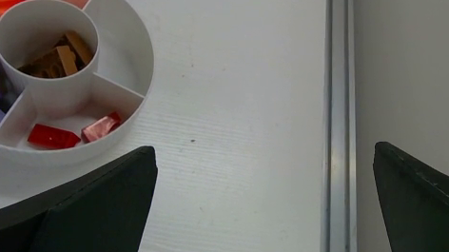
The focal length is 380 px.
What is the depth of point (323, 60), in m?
0.518
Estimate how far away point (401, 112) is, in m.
0.487
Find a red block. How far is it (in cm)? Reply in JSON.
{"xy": [109, 120], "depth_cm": 32.6}
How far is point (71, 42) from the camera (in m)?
0.287
